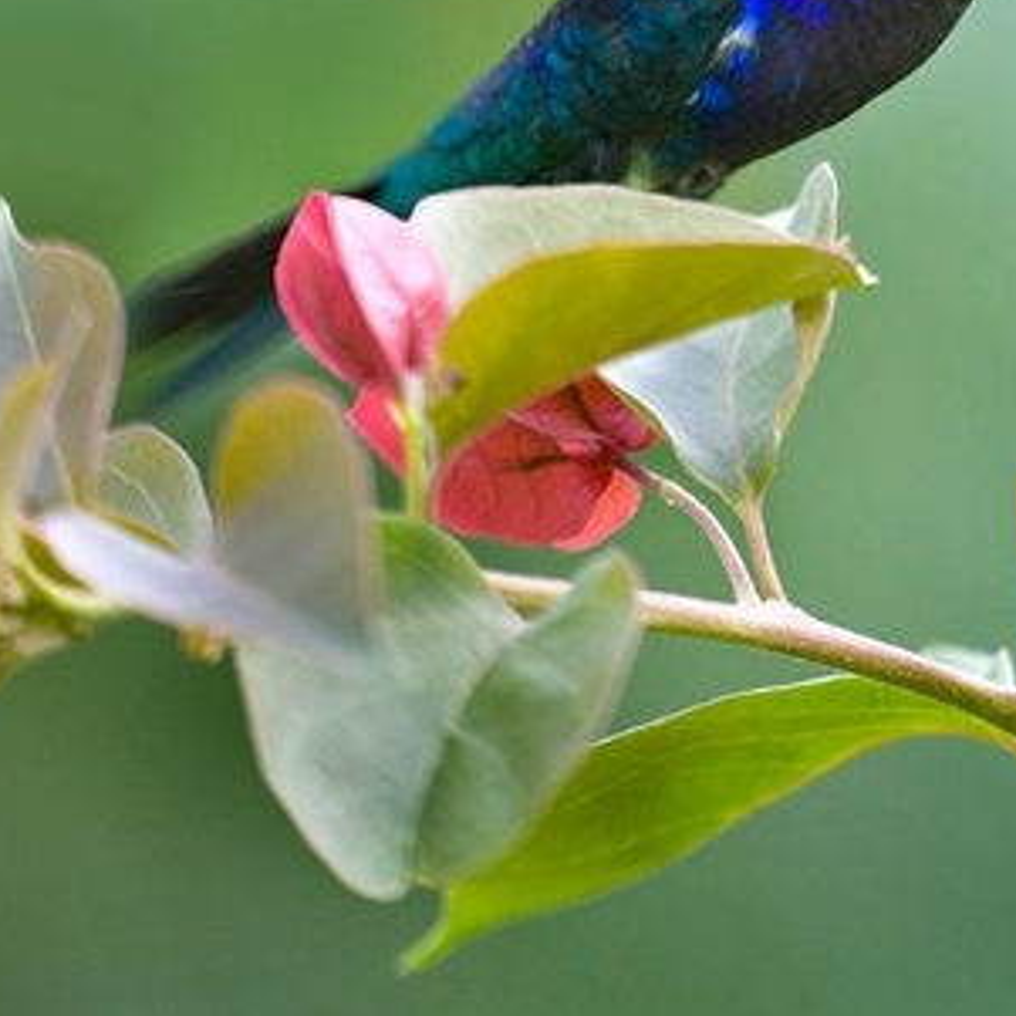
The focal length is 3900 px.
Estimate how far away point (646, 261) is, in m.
0.302
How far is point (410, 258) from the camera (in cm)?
31.9
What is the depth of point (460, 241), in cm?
32.4
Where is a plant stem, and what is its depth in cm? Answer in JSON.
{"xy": [892, 666], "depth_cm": 31.8}
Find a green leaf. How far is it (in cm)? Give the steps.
Location: (683, 794)
Endpoints: (406, 956), (913, 693)
Span in the image = √((913 − 406)² + (956 − 693)²) = 571 px
Actual span ≈ 4.8 cm
Distance from the camera = focal length × actual span / span in the image = 3900 × 4.8 / 571 = 32.8 cm
